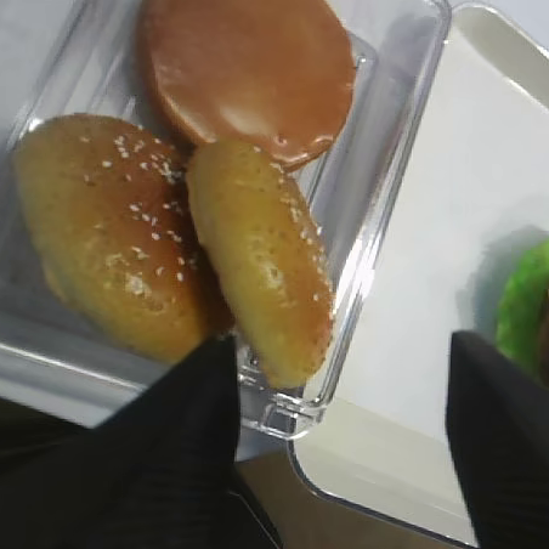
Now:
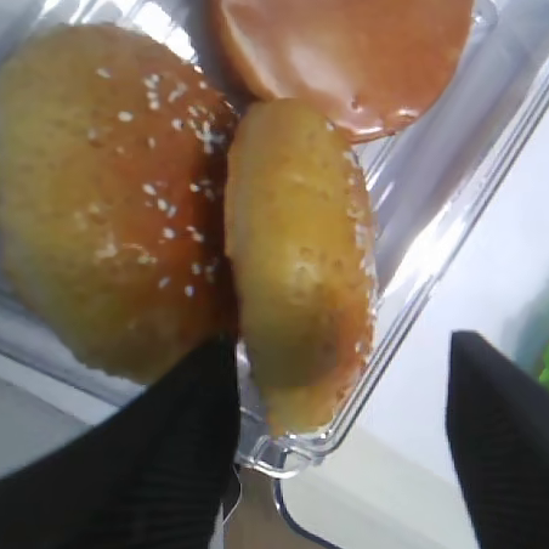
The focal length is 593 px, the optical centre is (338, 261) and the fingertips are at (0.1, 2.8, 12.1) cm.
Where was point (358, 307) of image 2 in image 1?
[308, 267]
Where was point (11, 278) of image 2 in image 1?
[52, 284]
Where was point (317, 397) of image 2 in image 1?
[296, 343]
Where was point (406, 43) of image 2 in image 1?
[307, 86]
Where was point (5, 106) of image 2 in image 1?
[23, 171]
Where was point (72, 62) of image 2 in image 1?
[61, 137]
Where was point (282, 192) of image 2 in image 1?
[229, 192]
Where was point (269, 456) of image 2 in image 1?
[279, 422]
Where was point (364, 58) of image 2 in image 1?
[278, 104]
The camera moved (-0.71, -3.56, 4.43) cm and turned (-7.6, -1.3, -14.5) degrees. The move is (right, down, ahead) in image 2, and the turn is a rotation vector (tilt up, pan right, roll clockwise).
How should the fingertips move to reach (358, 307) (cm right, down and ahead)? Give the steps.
In image 1: (308, 267)
Lens distortion: small
Corrected for the turn = (308, 267) rotated by (7.6, 1.3, 14.5) degrees = (331, 183)
Disparity in y = 183 − 307 = -124 px
Pixels from centre = 183 − 261 = -78 px
Depth = (focal length × move down − pixels from centre × move ahead) / disparity = (593 × (-3.56) − (-78) × 4.43) / (-124) = (-2111.08 − (-345.54)) / (-124) = -1765.54 / (-124) = 14.2 cm
Right of the camera = (x − centre x) × depth / focal length = (358 − 338) × 14.2 / 593 = 0.5 cm
Down from the camera = (y − centre y) × depth / focal length = (307 − 261) × 14.2 / 593 = 1.1 cm
Offset = (right, down, depth) − fingertips = (0.5, 1.1, 14.2) − (0.1, 2.8, 12.1) = (0.4, -1.7, 2.1) cm
Between the fingers? no
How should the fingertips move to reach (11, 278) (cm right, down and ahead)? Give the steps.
In image 1: (52, 284)
Lens distortion: small
Corrected for the turn = (52, 284) rotated by (7.6, 1.3, 14.5) degrees = (78, 135)
Disparity in y = 135 − 278 = -143 px
Pixels from centre = 135 − 261 = -126 px
Depth = (focal length × move down − pixels from centre × move ahead) / disparity = (593 × (-3.56) − (-126) × 4.43) / (-143) = (-2111.08 − (-558.18)) / (-143) = -1552.9 / (-143) = 10.9 cm
Right of the camera = (x − centre x) × depth / focal length = (11 − 338) × 10.9 / 593 = -6.0 cm
Down from the camera = (y − centre y) × depth / focal length = (278 − 261) × 10.9 / 593 = 0.3 cm
Offset = (right, down, depth) − fingertips = (-6.0, 0.3, 10.9) − (0.1, 2.8, 12.1) = (-6.1, -2.5, -1.2) cm
Between the fingers? no
